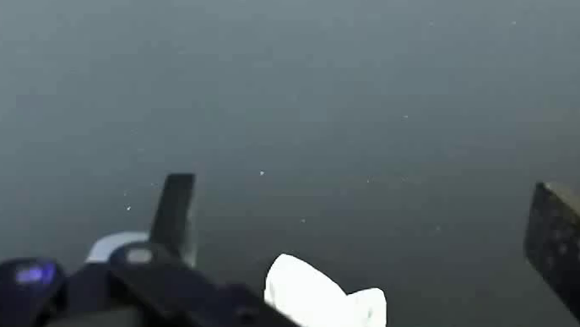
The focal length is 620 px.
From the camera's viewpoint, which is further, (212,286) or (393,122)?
(393,122)

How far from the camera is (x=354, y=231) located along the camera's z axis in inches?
23.11

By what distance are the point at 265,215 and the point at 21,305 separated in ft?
1.53

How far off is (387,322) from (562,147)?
24.4cm

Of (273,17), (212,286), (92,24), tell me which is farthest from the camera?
(273,17)

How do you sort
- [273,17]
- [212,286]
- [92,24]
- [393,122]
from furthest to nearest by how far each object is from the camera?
[393,122] → [273,17] → [92,24] → [212,286]

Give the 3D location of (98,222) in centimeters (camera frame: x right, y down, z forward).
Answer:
(-16.5, 5.1, 52.7)

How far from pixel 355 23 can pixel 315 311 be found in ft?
0.85

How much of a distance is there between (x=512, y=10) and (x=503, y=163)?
0.478ft

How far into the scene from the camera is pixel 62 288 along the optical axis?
0.11 m

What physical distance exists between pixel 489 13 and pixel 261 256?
12.16 inches

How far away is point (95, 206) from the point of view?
0.52 meters

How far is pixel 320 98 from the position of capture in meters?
0.56

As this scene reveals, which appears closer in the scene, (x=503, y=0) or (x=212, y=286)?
(x=212, y=286)

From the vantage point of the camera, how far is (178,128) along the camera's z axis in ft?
1.74

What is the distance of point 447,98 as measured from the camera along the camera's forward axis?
589mm

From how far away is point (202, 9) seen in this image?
0.52m

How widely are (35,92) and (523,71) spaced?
1.461 ft

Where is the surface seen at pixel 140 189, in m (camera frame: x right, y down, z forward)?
(-0.130, 0.023, 0.531)

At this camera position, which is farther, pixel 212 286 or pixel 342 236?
pixel 342 236

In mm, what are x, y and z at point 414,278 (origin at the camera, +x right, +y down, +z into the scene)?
(119, 110, 611)

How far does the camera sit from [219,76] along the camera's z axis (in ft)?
1.74

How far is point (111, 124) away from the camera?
0.51 metres
